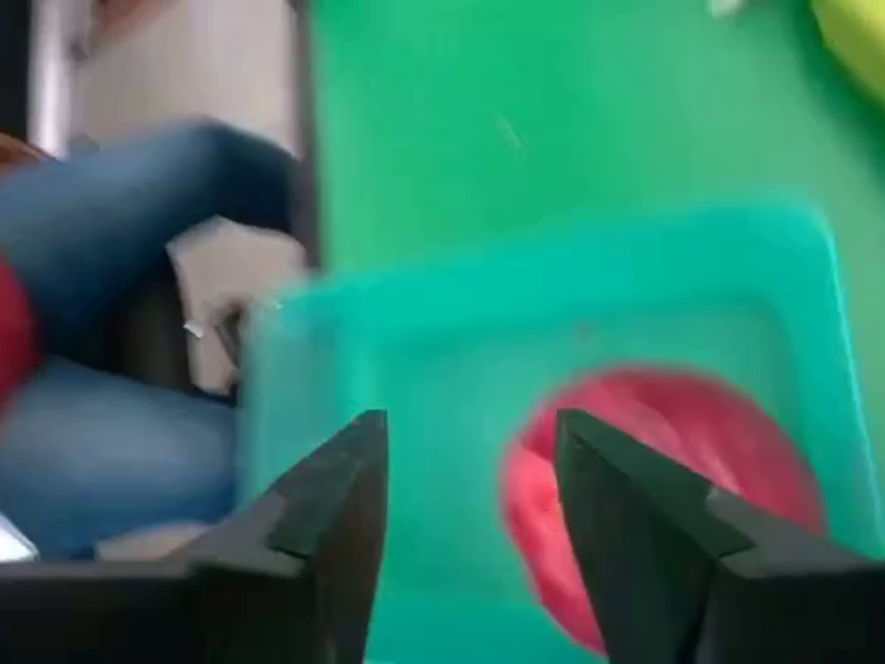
TCP to the teal bin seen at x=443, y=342 along tool axis: 14.3 cm.
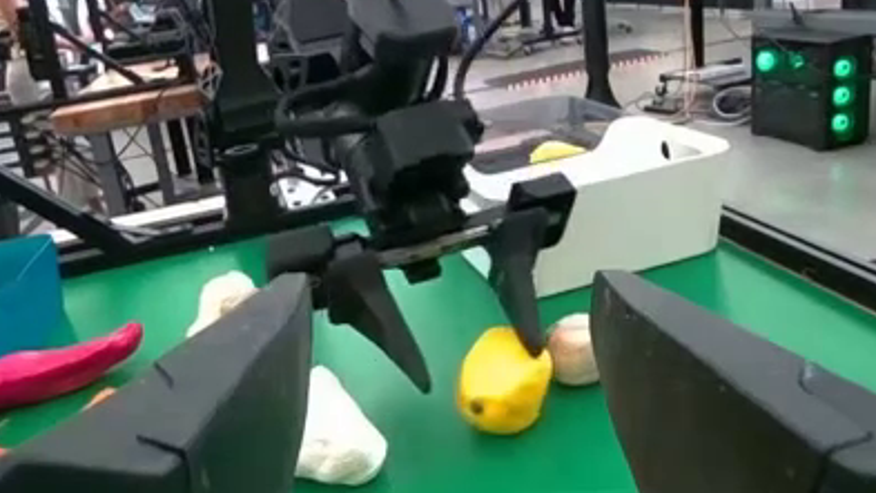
TCP to the garlic bulb seen at x=571, y=349 along tool axis: 25.9 cm.
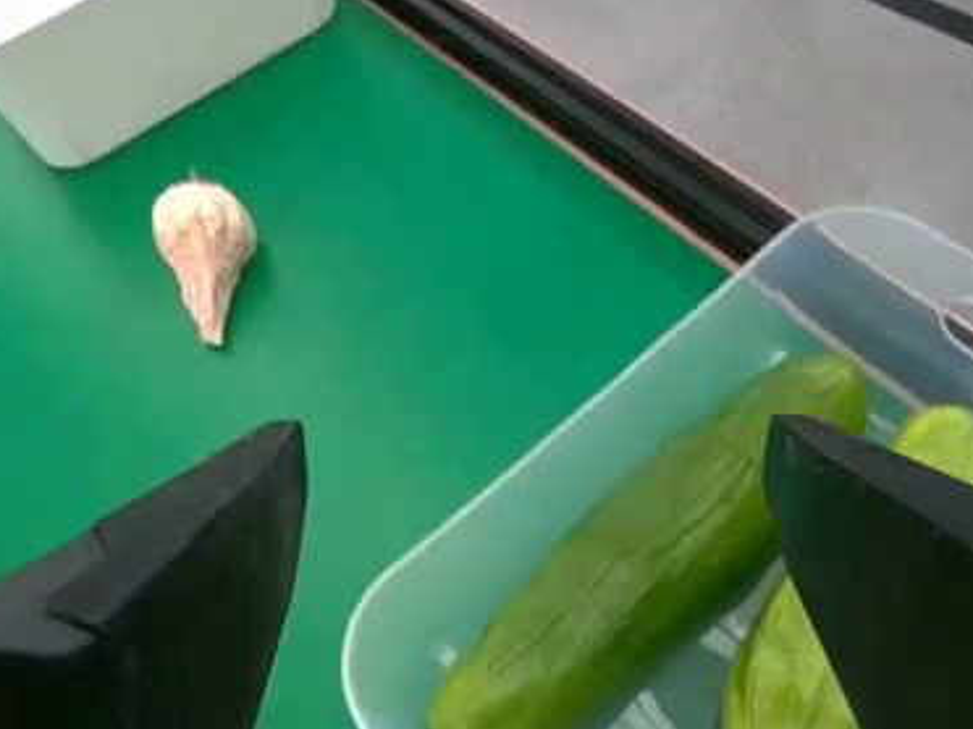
TCP to the cucumber seen at x=664, y=546 along tool axis: 9.9 cm.
